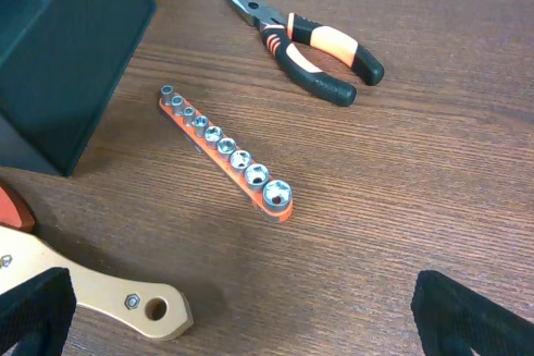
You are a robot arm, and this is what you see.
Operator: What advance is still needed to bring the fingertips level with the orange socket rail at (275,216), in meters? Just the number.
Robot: 0.095
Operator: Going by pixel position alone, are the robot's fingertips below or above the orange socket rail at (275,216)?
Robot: below
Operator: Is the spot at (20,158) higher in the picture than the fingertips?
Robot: yes
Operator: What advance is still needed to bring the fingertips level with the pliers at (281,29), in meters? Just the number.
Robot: 0.215
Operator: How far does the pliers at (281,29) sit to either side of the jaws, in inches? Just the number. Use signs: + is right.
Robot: 1.1
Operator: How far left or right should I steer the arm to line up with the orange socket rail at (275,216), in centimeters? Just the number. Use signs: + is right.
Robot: 1.8
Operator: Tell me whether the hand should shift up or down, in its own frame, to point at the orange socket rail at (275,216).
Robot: down
